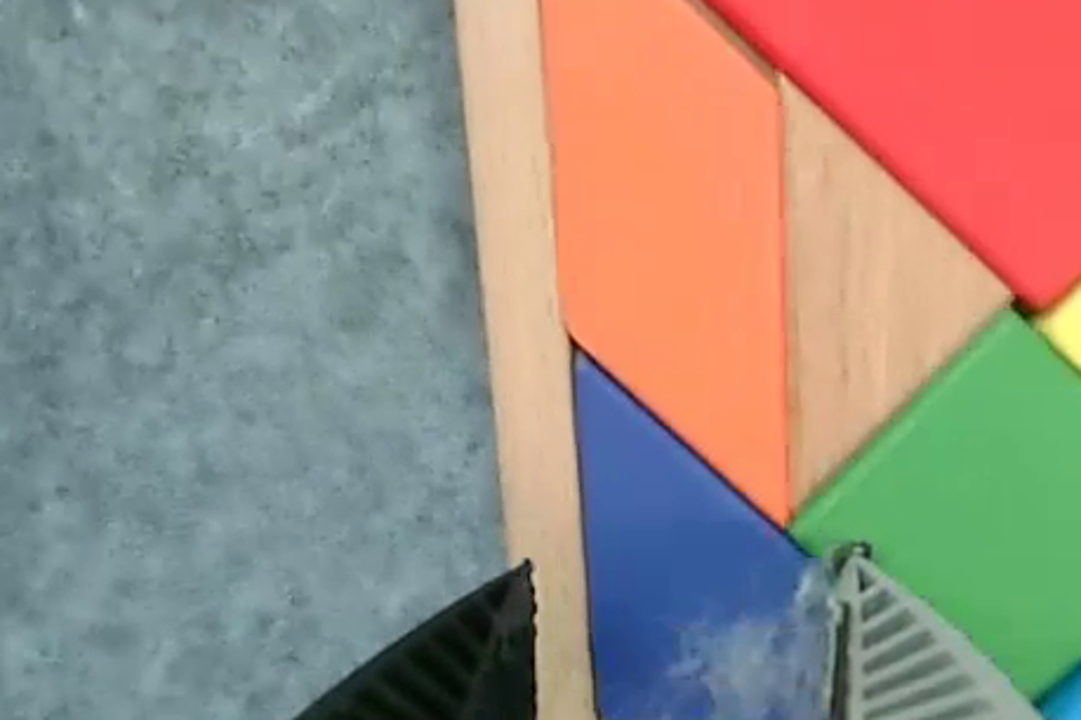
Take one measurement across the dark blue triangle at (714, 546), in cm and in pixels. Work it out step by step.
True size ≈ 2.5 cm
Edges: (585, 554), (795, 542)
Size in the image = √((795 - 585)² + (554 - 542)²) = 210 px
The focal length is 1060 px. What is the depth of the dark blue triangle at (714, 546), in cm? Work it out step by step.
Depth = focal length · true size / size in the image = 1060 · 2.5 / 210 = 12.6 cm
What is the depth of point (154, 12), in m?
0.130
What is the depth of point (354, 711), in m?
0.100
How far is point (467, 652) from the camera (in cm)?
11.2
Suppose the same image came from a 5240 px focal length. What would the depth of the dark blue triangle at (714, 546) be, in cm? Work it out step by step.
Depth = focal length · true size / size in the image = 5240 · 2.5 / 210 = 62.4 cm
